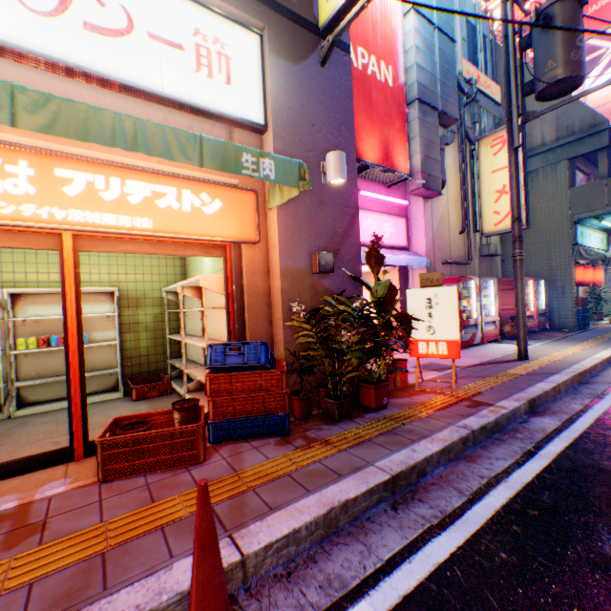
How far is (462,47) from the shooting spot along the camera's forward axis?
34.4ft

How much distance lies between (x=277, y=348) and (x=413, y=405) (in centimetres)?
210

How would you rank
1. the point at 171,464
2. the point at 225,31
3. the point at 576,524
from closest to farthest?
the point at 576,524, the point at 171,464, the point at 225,31

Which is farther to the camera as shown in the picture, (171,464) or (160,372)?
(160,372)

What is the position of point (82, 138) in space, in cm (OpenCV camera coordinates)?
(-176, -132, 242)

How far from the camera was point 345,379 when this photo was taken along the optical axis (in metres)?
4.36

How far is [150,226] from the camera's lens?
11.6 feet

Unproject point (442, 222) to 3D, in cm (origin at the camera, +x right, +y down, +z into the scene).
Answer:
(443, -267, 988)

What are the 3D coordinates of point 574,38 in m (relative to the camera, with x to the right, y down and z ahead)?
(5.12, -5.08, 5.82)

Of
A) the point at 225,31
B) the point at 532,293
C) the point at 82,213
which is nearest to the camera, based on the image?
the point at 82,213

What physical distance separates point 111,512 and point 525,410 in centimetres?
495

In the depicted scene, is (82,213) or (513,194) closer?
(82,213)

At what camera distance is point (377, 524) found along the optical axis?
2334 millimetres

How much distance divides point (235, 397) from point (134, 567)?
176 cm

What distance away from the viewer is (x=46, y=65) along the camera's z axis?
3.01m

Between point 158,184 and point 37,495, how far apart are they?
10.7ft

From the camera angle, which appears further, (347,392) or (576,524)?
(347,392)

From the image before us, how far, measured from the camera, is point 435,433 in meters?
3.39

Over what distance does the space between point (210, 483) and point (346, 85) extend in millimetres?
5927

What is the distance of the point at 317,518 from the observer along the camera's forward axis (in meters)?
2.18

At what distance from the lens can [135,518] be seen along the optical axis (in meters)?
2.23

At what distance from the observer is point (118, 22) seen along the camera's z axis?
332 cm

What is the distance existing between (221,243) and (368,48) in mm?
7220
